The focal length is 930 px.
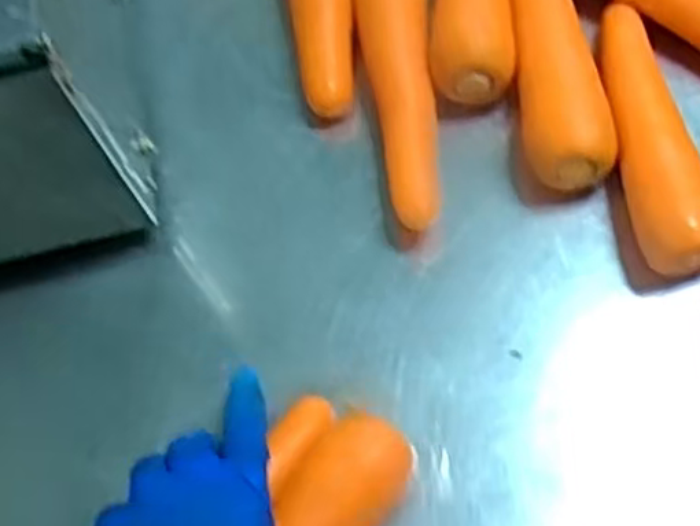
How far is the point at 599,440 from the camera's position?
0.45 m

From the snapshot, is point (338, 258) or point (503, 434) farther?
point (338, 258)

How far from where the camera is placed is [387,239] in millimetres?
513

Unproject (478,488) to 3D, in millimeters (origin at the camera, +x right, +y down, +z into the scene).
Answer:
(62, 109, 447)

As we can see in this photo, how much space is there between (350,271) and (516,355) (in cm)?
10.0

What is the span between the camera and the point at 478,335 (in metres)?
0.48

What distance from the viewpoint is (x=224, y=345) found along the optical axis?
1.607ft

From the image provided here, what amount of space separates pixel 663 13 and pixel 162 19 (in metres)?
0.31

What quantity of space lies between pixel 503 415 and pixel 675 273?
113 millimetres

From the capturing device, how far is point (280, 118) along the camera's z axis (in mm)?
559

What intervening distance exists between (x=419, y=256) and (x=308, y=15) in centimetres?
16.3

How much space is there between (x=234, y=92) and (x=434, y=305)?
0.610ft

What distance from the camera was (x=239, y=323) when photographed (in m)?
0.50

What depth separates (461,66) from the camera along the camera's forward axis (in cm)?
51.9

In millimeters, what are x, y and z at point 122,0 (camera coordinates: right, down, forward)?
(-129, -150, 547)

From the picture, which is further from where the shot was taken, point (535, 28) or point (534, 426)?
point (535, 28)

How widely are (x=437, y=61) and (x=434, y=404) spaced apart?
0.20 m

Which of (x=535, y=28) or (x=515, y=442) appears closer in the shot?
(x=515, y=442)

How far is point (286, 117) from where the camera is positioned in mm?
560

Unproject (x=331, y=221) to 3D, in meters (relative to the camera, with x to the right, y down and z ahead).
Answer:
(-0.010, -0.023, 0.525)

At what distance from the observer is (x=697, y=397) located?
0.46 metres
